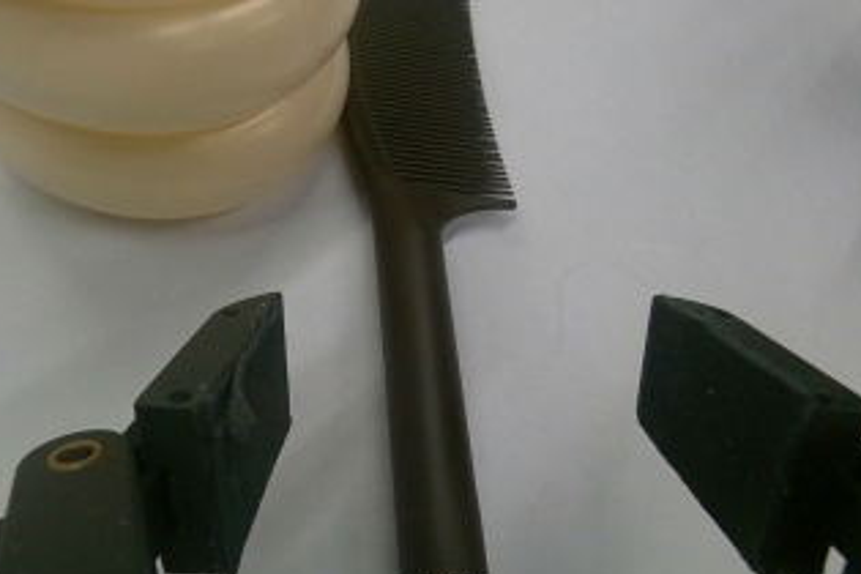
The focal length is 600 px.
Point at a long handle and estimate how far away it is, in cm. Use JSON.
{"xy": [438, 512], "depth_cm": 12.6}
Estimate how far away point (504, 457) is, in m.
0.155
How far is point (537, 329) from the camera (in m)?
0.173
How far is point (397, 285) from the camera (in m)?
0.158
